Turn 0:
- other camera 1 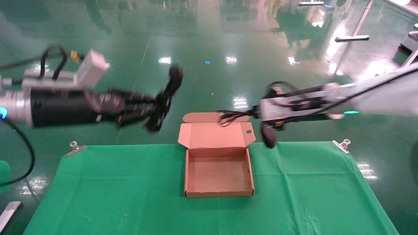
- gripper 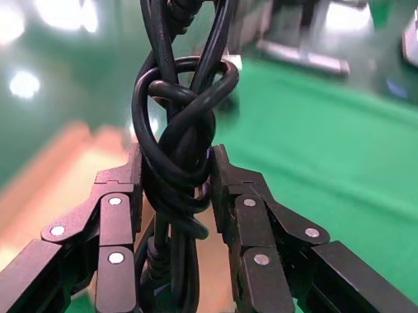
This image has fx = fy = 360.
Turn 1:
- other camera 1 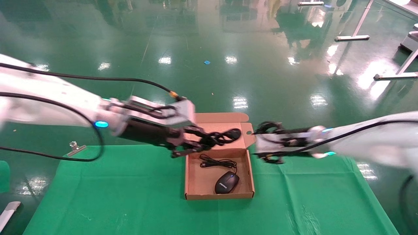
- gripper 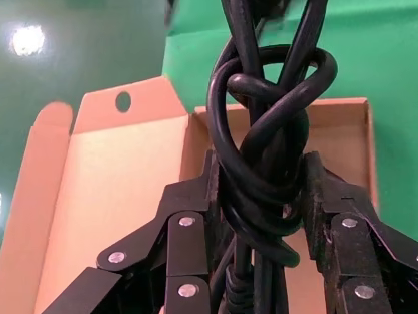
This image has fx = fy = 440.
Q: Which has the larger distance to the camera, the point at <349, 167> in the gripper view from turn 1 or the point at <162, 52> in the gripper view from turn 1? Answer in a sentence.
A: The point at <162, 52> in the gripper view from turn 1 is deeper.
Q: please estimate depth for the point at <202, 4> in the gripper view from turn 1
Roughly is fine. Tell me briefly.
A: Roughly 22 inches.
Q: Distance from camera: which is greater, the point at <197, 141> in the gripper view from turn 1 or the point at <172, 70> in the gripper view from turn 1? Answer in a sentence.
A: My answer is the point at <172, 70> in the gripper view from turn 1.
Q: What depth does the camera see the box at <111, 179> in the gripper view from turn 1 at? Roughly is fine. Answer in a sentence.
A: Its depth is about 20 inches.
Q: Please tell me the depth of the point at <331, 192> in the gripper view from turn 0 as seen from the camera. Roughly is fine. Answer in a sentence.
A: I'd estimate 26 inches.
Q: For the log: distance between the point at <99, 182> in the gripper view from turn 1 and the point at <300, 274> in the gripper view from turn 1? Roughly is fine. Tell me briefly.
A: 10 inches
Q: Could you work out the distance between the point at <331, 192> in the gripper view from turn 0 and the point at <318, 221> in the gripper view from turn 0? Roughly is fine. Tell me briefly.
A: ~3 inches
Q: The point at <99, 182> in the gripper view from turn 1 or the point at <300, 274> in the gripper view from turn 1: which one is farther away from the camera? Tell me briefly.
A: the point at <99, 182> in the gripper view from turn 1
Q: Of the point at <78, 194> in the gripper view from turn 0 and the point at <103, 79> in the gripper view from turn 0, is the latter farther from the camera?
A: Yes.
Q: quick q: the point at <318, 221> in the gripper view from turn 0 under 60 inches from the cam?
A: Yes.
